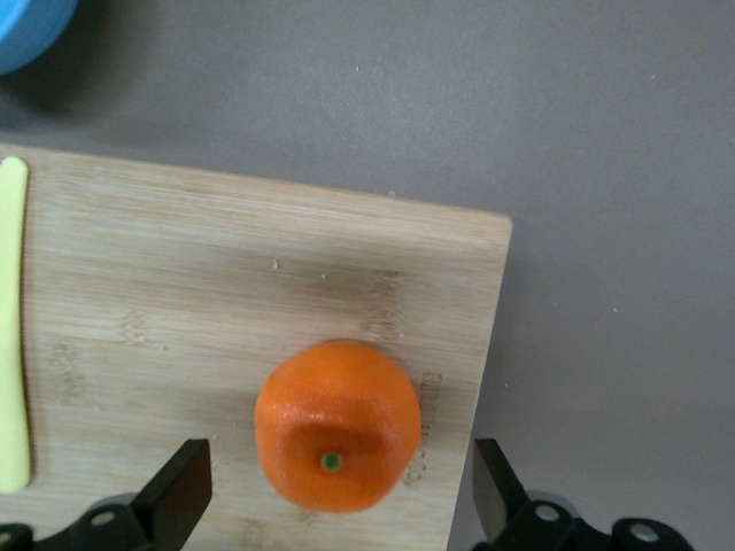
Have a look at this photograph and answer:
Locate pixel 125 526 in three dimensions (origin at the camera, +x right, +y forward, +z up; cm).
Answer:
(-5.6, 10.0, -5.6)

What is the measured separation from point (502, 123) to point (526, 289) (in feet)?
0.282

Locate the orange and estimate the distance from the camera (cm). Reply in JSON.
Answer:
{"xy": [337, 426], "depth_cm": 17.4}

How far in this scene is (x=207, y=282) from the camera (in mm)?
217

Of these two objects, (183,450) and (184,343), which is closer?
(183,450)

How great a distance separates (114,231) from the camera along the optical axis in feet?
0.691

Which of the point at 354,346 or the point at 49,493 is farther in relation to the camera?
the point at 49,493

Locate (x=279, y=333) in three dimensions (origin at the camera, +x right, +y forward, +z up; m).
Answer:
(-0.046, 0.223, -0.026)

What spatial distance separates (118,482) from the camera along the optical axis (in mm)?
238

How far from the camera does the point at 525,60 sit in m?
0.213

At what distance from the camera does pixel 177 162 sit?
0.716 ft

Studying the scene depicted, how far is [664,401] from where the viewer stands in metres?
0.249

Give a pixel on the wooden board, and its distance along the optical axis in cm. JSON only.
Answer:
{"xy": [230, 299], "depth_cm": 21.9}

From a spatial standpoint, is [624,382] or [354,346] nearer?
[354,346]

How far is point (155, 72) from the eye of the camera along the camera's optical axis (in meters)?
0.210

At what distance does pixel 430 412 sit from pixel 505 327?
0.199ft

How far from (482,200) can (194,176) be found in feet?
0.461

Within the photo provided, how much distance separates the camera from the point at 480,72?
0.213 meters

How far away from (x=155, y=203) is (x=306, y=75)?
0.094 metres
